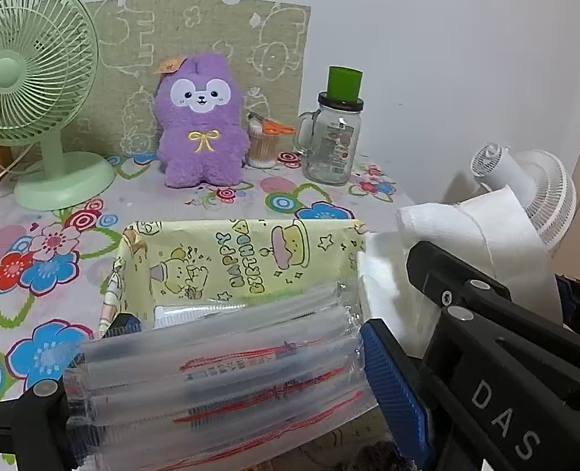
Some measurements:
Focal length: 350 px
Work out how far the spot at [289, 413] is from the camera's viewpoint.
9.3 centimetres
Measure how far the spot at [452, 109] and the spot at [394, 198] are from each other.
34.3 centimetres
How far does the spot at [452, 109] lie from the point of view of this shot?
70.4 centimetres
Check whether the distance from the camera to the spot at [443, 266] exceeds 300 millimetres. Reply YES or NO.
NO
